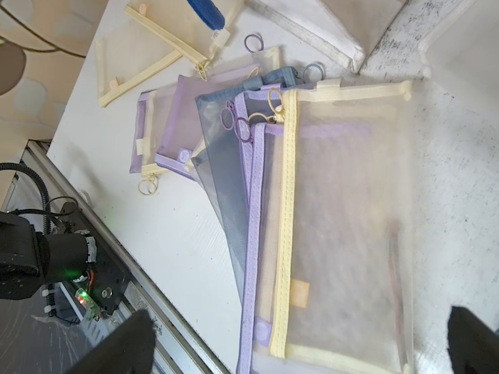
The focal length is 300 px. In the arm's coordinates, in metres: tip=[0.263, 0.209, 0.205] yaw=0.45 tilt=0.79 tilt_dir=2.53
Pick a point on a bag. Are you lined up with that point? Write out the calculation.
Bag: at (342, 293)
Spot straight below the gripper: (393, 261)
Gap right in the picture ≈ -0.049 m
Gap up in the picture ≈ -0.030 m
Picture right, in the arm's axes = (cos(yaw), sin(yaw)) = (cos(0.45), sin(0.45)) = (0.900, 0.435)
Picture up, in the arm's axes = (-sin(yaw), cos(yaw)) = (-0.435, 0.900)
Move = gap right × picture right + gap up × picture up = -0.049 × (0.900, 0.435) + (-0.030) × (-0.435, 0.900) = (-0.031, -0.048) m
New position = tip + move = (0.263, 0.209) + (-0.031, -0.048) = (0.232, 0.161) m
Distance to move = √((-0.031)² + (-0.048)²) = 0.057 m
Lined up (within 0.02 m)? 0.057 ≥ 0.02, so no
